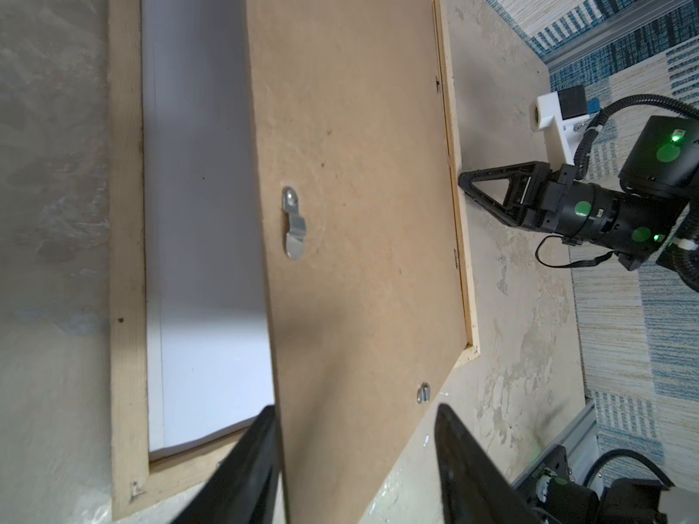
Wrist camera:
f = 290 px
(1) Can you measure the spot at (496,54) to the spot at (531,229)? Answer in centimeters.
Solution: 36.7 centimeters
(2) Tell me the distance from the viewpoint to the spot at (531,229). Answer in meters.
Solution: 0.306 meters
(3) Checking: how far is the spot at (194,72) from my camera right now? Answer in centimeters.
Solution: 19.9 centimeters
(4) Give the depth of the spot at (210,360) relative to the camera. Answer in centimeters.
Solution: 19.3 centimeters
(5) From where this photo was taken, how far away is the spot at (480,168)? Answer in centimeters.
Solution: 42.1 centimeters
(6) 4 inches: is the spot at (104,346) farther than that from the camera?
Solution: yes
